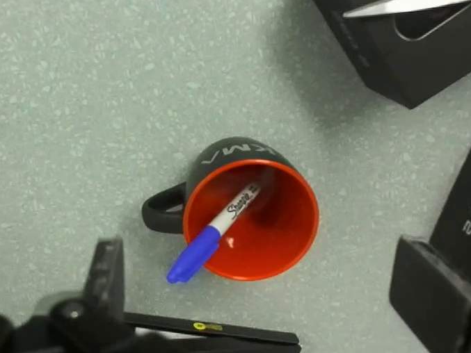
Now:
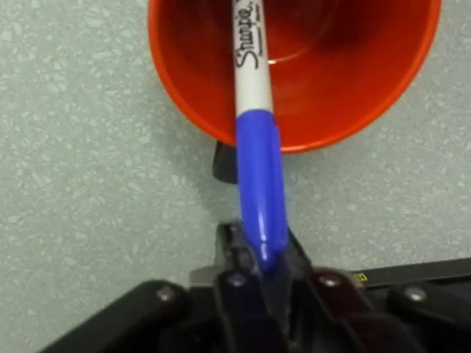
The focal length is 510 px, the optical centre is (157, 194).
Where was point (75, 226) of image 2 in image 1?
[46, 242]
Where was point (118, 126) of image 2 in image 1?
[104, 188]
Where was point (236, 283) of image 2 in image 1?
on the gripper
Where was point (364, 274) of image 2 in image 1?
[220, 326]
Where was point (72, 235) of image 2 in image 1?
[41, 248]
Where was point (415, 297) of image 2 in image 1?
on the gripper
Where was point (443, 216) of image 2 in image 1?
[274, 302]
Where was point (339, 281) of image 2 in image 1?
on the gripper
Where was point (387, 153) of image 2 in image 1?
hidden
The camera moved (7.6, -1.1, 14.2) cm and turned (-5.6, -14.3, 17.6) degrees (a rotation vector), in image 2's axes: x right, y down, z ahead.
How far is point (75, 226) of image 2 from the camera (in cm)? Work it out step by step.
In image 1: (46, 242)
Lens distortion: small
With the camera's turn undone = (46, 242) rotated by (5.6, 14.3, -17.6) degrees = (185, 203)
Disparity in x = 185 − 75 = 110 px
Pixels from centre = 185 − 157 = 28 px
Depth = (focal length × move right − pixels from centre × move ahead) ÷ disparity = (510 × 7.6 − 28 × 14.2) ÷ 110 = (3876 − 397.6) ÷ 110 = 3478.4 ÷ 110 = 31.6 cm
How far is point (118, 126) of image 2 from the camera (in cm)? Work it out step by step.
In image 1: (104, 188)
Lens distortion: small
With the camera's turn undone = (104, 188) rotated by (5.6, 14.3, -17.6) degrees = (223, 135)
Disparity in x = 223 − 118 = 105 px
Pixels from centre = 223 − 157 = 66 px
Depth = (focal length × move right − pixels from centre × move ahead) ÷ disparity = (510 × 7.6 − 66 × 14.2) ÷ 105 = (3876 − 937.2) ÷ 105 = 2938.8 ÷ 105 = 28.0 cm
